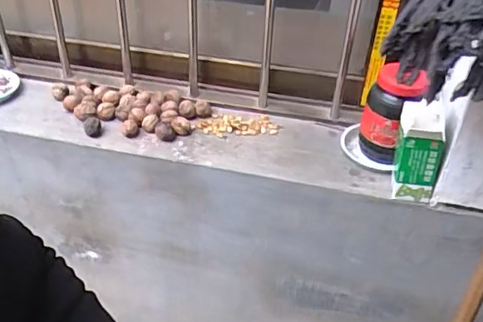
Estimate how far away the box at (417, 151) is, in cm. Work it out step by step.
Opposite edges: (424, 99), (409, 200)
Real size ~ 15.5 cm
Size in pixels = sqrt((424 - 409)**2 + (200 - 99)**2) = 102 px
Focal length ~ 500 px
Depth = focal length * real size / size in pixels = 500 * 15.5 / 102 = 76.0 cm
